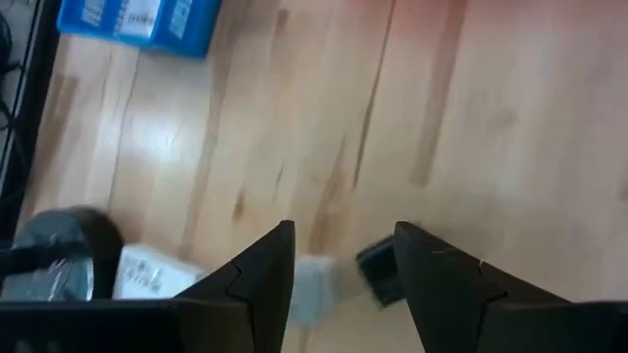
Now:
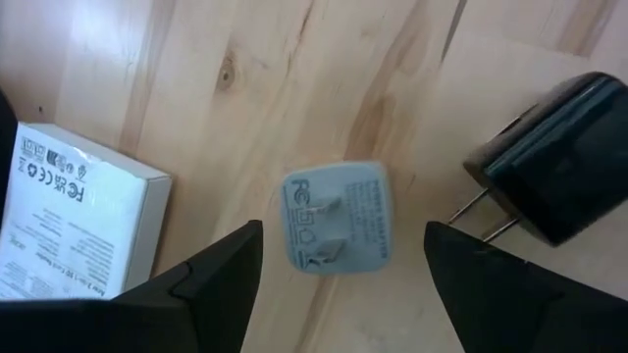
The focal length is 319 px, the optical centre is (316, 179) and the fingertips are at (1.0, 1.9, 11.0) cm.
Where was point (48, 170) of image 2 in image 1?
[139, 275]
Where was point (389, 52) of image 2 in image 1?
[325, 190]
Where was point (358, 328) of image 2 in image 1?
out of view
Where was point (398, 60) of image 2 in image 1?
[331, 194]
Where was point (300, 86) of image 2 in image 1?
[281, 211]
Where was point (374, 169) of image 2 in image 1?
[324, 262]
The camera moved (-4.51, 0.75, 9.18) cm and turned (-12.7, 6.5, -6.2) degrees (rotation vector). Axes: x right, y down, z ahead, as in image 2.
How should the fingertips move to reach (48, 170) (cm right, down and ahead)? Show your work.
In image 1: (139, 275)
Lens distortion: small
Corrected for the turn = (139, 275) rotated by (12.7, -6.5, 6.2) degrees = (90, 184)
Disparity in x = 90 − 48 = 42 px
Pixels from centre = 90 − 316 = -226 px
Depth = (focal length × move right − pixels from centre × move ahead) / disparity = (319 × (-4.51) − (-226) × 9.18) / 42 = (-1438.69 − (-2074.68)) / 42 = 635.99 / 42 = 15.1 cm
Right of the camera ≈ -12.9 cm
Down from the camera ≈ -0.5 cm
Offset = (right, down, depth) − fingertips = (-12.9, -0.5, 15.1) − (1.0, 1.9, 11.0) = (-13.9, -2.4, 4.1) cm
Would the fingertips close on that exact spot? no
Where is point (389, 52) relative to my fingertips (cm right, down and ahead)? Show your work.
In image 1: (325, 190)
Lens distortion: small
Corrected for the turn = (325, 190) rotated by (12.7, -6.5, 6.2) degrees = (291, 117)
Disparity in x = 291 − 389 = -98 px
Pixels from centre = 291 − 316 = -25 px
Depth = (focal length × move right − pixels from centre × move ahead) / disparity = (319 × (-4.51) − (-25) × 9.18) / (-98) = (-1438.69 − (-229.5)) / (-98) = -1209.19 / (-98) = 12.3 cm
Right of the camera = (x − centre x) × depth / focal length = (389 − 316) × 12.3 / 319 = 2.8 cm
Down from the camera = (y − centre y) × depth / focal length = (52 − 179) × 12.3 / 319 = -4.9 cm
Offset = (right, down, depth) − fingertips = (2.8, -4.9, 12.3) − (1.0, 1.9, 11.0) = (1.8, -6.8, 1.3) cm
Would the fingertips close on that exact spot? no
